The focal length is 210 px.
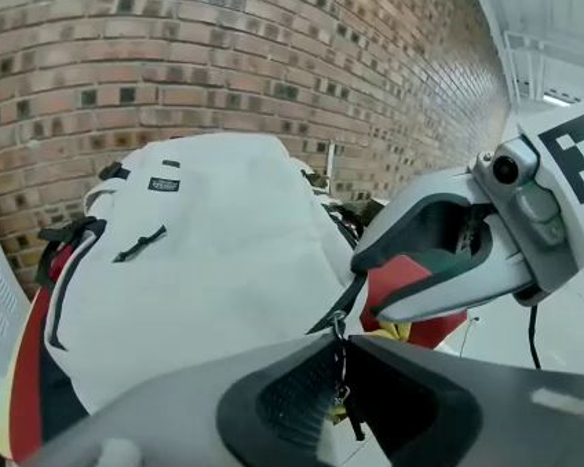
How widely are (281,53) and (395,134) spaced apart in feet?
2.56

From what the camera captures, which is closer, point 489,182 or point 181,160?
point 489,182

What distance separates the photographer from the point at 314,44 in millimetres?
590

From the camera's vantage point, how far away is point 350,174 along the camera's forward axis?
1005mm

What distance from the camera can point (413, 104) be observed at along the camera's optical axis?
3.200 feet

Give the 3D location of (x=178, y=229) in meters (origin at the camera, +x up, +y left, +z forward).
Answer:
(0.005, 0.133, 0.239)

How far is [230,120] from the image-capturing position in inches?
24.38

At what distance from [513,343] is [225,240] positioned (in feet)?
6.70

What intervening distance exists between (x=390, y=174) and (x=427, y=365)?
4.323ft

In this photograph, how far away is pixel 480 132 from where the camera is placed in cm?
174.6

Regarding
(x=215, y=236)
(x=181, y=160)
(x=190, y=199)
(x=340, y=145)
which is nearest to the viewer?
(x=215, y=236)

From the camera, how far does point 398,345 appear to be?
0.08m

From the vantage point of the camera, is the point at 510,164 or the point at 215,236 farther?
the point at 215,236

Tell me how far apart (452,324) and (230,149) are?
46.8 cm

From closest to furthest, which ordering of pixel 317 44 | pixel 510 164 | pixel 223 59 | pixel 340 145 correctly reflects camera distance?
pixel 510 164 → pixel 223 59 → pixel 317 44 → pixel 340 145

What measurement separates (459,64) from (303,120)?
4.818 feet

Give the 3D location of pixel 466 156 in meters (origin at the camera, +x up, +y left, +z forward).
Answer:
(0.909, -1.936, 1.774)

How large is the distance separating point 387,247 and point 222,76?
0.68 meters

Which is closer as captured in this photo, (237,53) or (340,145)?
(237,53)

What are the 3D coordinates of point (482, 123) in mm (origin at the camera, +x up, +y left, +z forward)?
(1379, -2223, 1681)

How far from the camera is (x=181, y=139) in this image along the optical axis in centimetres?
38.0

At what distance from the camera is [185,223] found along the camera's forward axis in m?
0.24

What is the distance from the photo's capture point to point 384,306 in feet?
0.38
